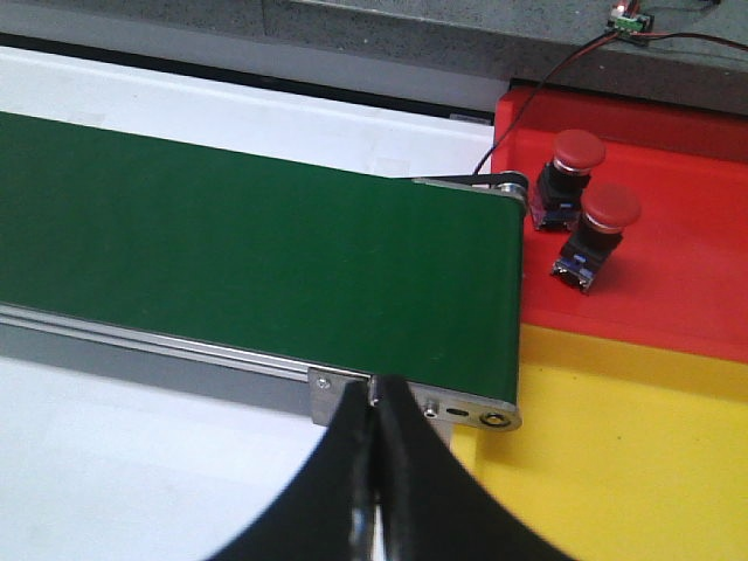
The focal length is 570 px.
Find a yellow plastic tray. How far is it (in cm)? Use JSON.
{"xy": [624, 464], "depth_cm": 34.8}
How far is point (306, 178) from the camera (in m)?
0.388
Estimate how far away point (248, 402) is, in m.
0.365
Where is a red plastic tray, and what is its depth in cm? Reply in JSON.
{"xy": [671, 291], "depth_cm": 42.9}
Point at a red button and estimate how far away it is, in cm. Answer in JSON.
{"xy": [577, 149], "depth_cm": 40.9}
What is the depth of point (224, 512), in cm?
32.5
